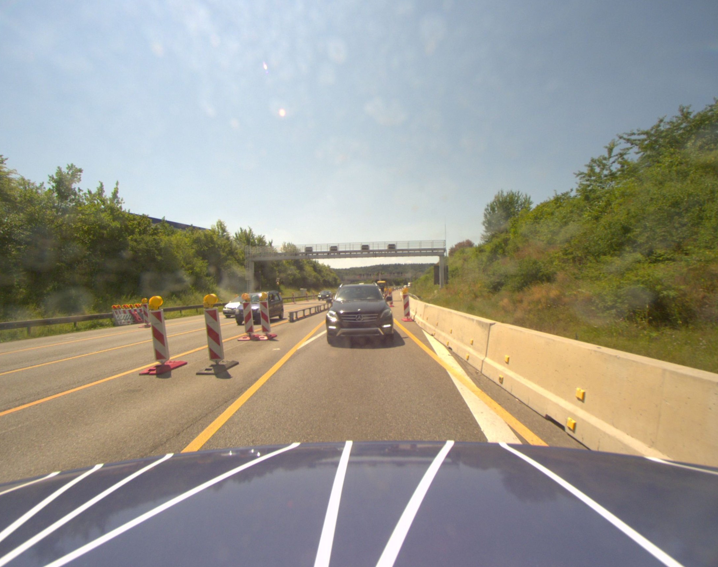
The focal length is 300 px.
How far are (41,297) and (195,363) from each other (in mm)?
18929

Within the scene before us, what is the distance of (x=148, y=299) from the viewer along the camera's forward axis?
81.3 feet

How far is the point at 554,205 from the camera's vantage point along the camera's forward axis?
1002 inches

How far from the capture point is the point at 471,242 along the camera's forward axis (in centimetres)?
8059

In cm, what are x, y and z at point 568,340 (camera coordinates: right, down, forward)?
(598, 164, 876)

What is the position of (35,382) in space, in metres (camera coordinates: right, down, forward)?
(-6.78, 2.07, 5.96)

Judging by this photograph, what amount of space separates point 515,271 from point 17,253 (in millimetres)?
29789

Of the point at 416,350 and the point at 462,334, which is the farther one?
the point at 416,350

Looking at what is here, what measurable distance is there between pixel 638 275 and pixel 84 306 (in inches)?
1087

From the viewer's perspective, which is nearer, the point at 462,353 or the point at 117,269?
the point at 462,353

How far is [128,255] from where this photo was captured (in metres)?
25.4

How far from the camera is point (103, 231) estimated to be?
2379 cm

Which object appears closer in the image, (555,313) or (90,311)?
(555,313)

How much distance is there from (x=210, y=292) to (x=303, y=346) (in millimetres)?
30480

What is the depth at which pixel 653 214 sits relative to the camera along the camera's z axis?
9.90 m

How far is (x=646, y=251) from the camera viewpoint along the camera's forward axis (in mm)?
9563

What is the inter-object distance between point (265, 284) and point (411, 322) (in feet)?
139

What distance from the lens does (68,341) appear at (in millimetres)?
11855

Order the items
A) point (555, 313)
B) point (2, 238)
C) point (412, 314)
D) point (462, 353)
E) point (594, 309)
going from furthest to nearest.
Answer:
1. point (2, 238)
2. point (412, 314)
3. point (555, 313)
4. point (594, 309)
5. point (462, 353)

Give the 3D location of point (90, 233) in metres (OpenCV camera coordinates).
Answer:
(-25.40, -4.69, 27.47)

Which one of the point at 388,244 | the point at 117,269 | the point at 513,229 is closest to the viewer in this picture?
the point at 117,269

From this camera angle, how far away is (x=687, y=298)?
7.30m

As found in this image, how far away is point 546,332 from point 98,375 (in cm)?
1306
